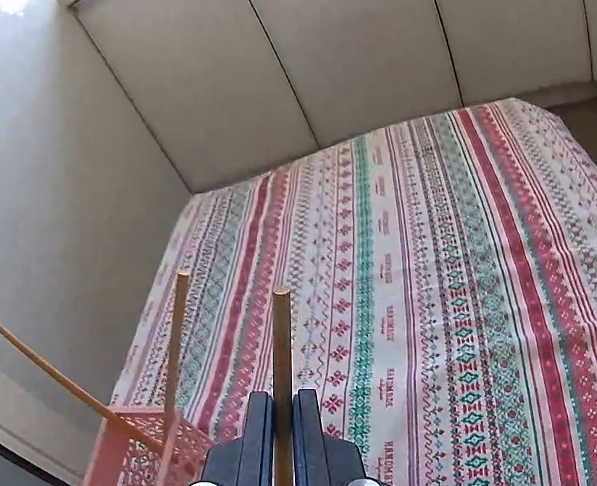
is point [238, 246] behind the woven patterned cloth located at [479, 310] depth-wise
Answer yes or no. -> yes
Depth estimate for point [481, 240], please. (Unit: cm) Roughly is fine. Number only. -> 43
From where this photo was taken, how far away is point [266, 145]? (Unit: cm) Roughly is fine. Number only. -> 119
